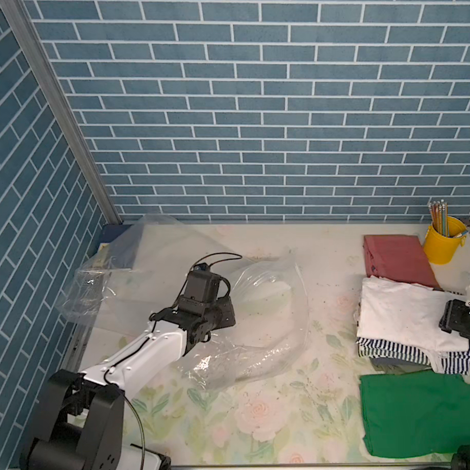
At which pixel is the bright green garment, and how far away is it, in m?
(409, 413), 0.849 m
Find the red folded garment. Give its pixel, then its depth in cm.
(403, 258), 113.1 cm
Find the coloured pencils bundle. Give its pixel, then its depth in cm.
(438, 209), 104.3 cm
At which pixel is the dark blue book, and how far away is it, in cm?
(119, 244), 115.3 cm
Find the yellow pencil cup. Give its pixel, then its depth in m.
(440, 250), 1.127 m
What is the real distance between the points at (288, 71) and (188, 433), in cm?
85.4
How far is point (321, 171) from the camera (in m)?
1.109
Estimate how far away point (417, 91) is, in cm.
93.1
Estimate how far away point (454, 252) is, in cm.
112.8
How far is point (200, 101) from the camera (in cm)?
94.5
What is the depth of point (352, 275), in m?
1.123
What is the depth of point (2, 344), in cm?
76.6
